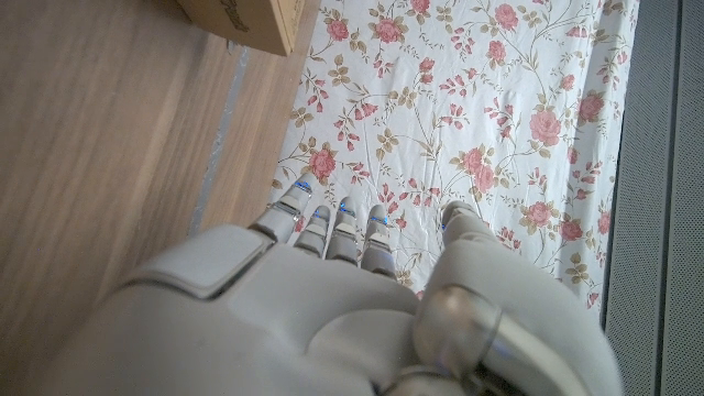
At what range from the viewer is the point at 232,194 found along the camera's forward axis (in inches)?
12.15

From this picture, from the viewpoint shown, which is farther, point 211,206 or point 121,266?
point 211,206

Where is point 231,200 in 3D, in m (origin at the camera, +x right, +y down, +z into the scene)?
(-0.150, -0.005, 0.310)

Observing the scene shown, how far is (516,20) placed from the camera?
623mm

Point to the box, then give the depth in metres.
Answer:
[244, 20], 0.141 metres

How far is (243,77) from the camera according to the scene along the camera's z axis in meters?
0.260

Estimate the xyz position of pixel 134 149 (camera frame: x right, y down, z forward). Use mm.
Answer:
(-124, -30, 140)

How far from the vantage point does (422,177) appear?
0.562 metres

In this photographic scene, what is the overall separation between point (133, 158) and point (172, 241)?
0.084 meters

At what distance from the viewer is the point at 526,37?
0.623m

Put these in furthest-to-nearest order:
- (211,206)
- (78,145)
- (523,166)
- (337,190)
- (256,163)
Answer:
(523,166) > (337,190) > (256,163) > (211,206) > (78,145)

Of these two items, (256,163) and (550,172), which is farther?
(550,172)

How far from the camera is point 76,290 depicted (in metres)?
0.125

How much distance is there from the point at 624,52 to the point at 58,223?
108.0 centimetres

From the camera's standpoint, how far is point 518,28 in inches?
24.50

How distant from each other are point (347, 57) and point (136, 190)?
517 millimetres

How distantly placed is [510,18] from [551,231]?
0.506m

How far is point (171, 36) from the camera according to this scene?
0.146 metres
